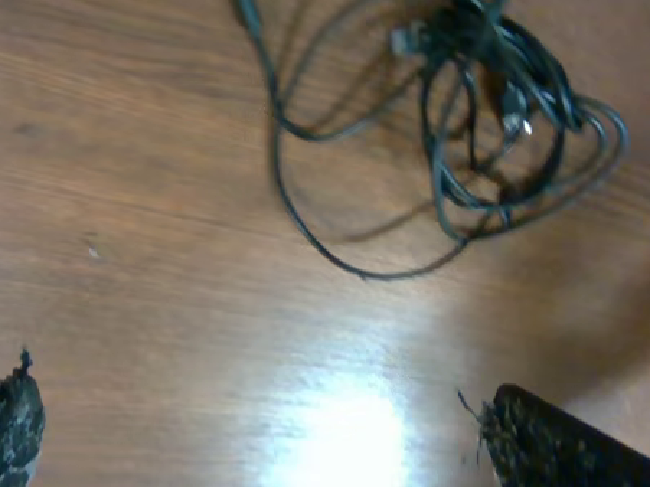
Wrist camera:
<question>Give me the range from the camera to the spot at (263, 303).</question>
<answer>From where the picture was taken, the spot at (263, 303) is about 25.7 centimetres away.</answer>
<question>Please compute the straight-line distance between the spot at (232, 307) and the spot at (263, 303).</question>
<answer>Measured point to point, the spot at (232, 307) and the spot at (263, 303) are 1.7 centimetres apart.</answer>
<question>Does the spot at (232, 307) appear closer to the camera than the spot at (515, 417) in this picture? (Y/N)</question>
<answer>N</answer>
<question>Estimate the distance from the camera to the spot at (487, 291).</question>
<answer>Looking through the camera, the spot at (487, 291) is about 31.0 centimetres away.</answer>
